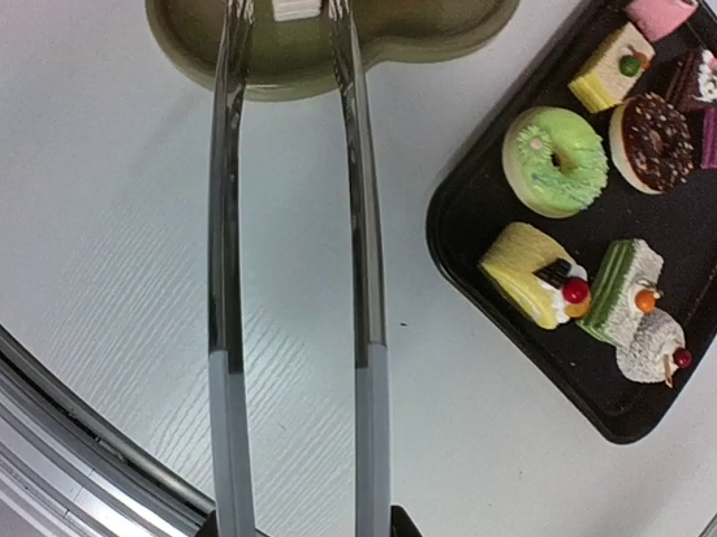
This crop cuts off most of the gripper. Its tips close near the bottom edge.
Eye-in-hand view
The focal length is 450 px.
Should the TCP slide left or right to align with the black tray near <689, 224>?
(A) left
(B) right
(B)
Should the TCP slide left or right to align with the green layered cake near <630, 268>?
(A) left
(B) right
(B)
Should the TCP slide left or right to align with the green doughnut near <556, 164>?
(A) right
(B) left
(A)
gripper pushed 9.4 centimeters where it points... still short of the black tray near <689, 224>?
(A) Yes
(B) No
(A)
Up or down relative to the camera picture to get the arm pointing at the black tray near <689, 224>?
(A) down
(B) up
(B)
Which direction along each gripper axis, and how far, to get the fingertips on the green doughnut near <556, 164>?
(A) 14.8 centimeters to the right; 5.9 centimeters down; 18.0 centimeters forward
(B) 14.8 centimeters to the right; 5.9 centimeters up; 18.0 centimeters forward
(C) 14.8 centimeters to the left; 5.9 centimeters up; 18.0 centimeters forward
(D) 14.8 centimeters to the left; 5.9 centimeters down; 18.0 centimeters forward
(B)
